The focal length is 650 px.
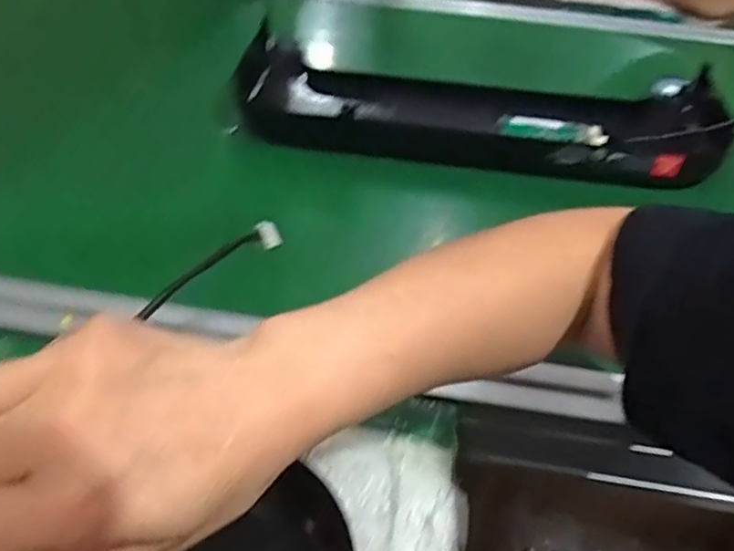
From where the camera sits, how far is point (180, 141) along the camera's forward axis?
2.522 ft

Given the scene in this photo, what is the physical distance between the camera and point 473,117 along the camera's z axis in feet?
2.116

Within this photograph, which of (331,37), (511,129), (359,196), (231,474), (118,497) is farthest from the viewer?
(331,37)

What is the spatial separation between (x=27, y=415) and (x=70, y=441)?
1.6 cm

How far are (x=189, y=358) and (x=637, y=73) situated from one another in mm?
818

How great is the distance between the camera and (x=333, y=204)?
0.606 metres

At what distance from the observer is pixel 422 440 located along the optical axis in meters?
0.390

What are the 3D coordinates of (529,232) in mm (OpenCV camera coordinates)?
(85, -23, 339)

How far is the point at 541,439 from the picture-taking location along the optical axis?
17.18 inches

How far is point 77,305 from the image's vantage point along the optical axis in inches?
18.06

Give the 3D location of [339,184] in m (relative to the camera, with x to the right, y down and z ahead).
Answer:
(-0.025, -0.085, 0.601)

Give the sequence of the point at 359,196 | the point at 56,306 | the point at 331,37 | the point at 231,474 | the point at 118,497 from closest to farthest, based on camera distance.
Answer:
the point at 118,497, the point at 231,474, the point at 56,306, the point at 359,196, the point at 331,37

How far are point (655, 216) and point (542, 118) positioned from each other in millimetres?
365

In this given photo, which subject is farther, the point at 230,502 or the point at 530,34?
the point at 530,34

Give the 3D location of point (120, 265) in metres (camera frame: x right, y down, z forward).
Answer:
(-0.232, -0.009, 0.610)

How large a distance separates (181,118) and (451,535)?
0.619m

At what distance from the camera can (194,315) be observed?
1.493 feet

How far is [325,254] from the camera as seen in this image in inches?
24.60

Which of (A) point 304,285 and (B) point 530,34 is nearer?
(A) point 304,285

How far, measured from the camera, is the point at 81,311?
17.99 inches

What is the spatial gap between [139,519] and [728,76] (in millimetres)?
902

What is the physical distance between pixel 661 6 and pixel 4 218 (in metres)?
0.916

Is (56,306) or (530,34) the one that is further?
(530,34)
